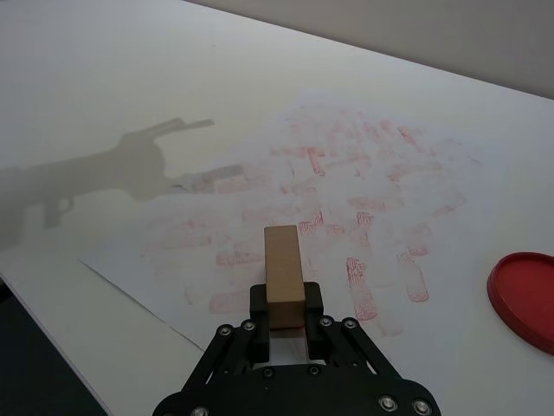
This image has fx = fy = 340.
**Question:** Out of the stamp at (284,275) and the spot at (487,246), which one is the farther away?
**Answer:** the spot at (487,246)

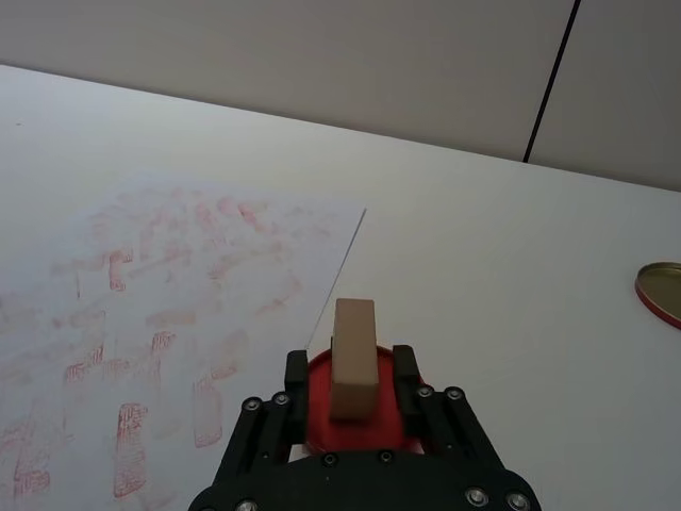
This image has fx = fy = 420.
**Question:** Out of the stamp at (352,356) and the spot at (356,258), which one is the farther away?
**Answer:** the spot at (356,258)

